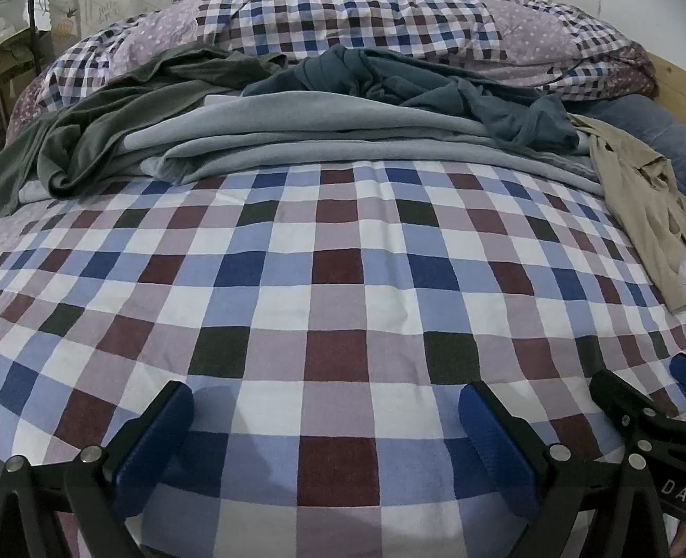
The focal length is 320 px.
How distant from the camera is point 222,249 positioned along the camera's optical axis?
16.7 cm

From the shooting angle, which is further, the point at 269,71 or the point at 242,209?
the point at 269,71

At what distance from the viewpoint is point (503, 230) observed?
0.188m

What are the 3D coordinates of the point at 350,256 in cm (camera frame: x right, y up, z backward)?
(0.4, 1.1, -16.1)

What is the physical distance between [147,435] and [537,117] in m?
0.388

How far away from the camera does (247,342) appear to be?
125 mm

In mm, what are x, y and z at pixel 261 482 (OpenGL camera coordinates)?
(-25, -65, -85)

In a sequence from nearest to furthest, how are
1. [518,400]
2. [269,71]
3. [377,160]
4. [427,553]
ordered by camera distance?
[427,553], [518,400], [377,160], [269,71]

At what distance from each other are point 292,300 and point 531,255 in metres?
0.147

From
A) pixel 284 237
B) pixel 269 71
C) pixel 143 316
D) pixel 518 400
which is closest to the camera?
pixel 518 400

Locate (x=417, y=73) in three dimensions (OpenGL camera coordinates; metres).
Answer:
(0.082, 0.219, -0.285)

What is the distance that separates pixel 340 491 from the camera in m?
0.084

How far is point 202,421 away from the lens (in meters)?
0.098

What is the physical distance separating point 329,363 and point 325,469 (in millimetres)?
41

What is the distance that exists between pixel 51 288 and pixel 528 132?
0.416 m

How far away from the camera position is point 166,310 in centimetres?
13.5

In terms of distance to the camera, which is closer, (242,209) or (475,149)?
(242,209)

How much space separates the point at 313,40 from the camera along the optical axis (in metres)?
0.512

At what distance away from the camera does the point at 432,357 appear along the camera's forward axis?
0.123 metres

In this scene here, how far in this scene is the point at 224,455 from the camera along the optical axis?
0.296 ft

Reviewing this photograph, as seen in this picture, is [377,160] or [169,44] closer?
[377,160]

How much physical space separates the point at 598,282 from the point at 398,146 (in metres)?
0.187

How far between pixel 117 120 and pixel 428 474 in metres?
0.355
